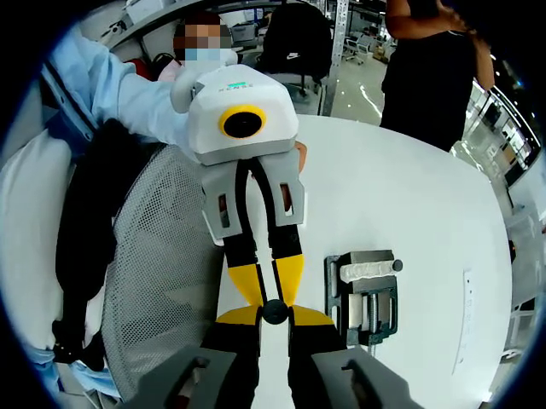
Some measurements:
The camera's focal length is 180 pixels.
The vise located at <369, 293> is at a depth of 8.8 inches.
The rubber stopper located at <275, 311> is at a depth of 4.5 inches.
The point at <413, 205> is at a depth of 12.8 inches.
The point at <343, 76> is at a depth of 81.5 inches.
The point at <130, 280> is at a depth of 7.2 inches.
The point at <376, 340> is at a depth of 7.3 inches.
